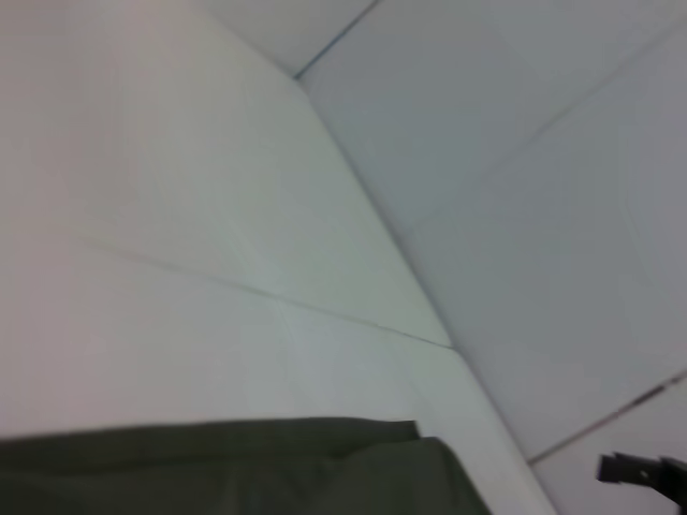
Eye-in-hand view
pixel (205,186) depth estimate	23.8 inches
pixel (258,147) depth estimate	31.1 inches
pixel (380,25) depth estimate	43.6 inches
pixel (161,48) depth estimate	29.2 inches
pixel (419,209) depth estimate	39.9 inches
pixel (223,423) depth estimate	16.1 inches
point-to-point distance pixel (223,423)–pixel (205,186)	10.4 inches
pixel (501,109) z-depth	38.2 inches
